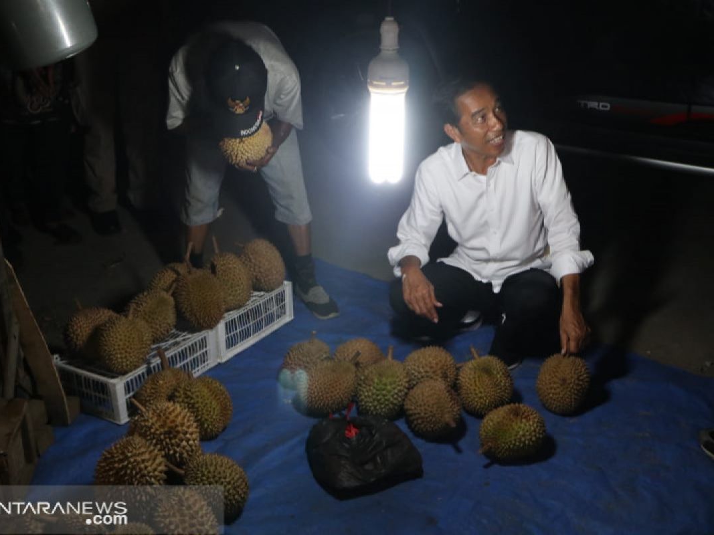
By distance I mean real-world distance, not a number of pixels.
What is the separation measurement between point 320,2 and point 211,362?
6.53ft

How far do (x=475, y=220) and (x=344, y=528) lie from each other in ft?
4.54

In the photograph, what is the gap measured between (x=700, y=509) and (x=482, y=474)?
26.6 inches

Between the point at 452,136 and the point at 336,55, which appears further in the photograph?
the point at 336,55

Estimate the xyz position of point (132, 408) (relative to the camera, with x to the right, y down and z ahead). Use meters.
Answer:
(-0.84, 0.53, 2.86)

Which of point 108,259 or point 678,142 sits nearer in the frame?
point 678,142

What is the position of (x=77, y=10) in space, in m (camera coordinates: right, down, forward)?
(-0.74, -0.68, 2.01)

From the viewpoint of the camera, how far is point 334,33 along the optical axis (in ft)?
12.6

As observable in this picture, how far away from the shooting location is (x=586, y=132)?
3.32 meters

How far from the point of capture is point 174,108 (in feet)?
10.8

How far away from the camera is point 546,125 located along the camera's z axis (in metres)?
3.39

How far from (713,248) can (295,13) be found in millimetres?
2454

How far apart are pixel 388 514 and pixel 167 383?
0.88m

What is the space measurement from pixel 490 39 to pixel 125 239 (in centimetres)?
239

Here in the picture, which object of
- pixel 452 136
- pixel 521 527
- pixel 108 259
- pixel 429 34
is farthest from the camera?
pixel 108 259

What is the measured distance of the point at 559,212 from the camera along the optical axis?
2.95 metres

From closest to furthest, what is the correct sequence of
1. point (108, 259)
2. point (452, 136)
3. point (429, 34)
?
point (452, 136) → point (429, 34) → point (108, 259)

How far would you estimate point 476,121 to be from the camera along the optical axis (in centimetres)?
288

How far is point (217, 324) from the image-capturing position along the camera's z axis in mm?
3107

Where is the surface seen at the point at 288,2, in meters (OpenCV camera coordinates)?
(-0.38, -1.47, 4.24)

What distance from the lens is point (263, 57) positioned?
325 cm

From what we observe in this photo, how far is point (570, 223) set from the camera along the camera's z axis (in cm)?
292

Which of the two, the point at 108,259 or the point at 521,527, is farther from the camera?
the point at 108,259
